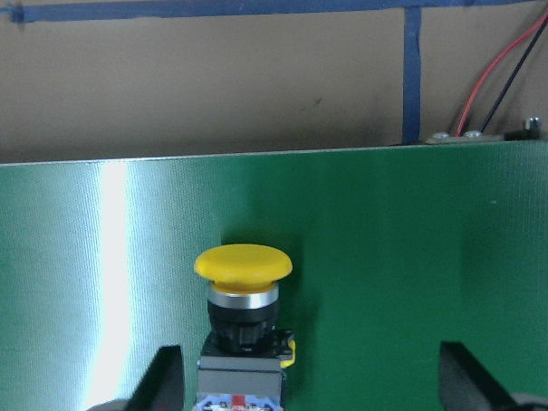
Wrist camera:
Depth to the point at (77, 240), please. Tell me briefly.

Estimated at 19.3 cm.

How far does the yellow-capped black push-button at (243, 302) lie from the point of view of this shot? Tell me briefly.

Around 16.7 cm.

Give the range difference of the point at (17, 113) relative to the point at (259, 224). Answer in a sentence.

The point at (17, 113) is 7.0 cm farther back.

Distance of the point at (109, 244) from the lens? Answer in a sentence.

I'd estimate 19.3 cm.

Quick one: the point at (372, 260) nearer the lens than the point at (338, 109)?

Yes.

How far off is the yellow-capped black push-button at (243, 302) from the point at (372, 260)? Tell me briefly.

6.2 cm or so.

